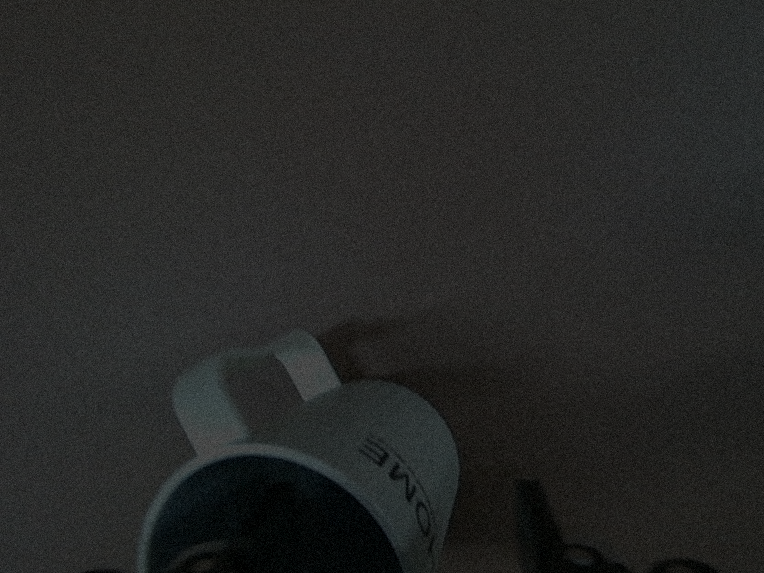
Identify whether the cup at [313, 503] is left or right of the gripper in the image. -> For alignment with the cup at [313, 503], the direction of travel is left.
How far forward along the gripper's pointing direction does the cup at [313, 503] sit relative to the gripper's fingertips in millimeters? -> In the pointing direction, the distance still to close between the jaws and the cup at [313, 503] is 7mm.
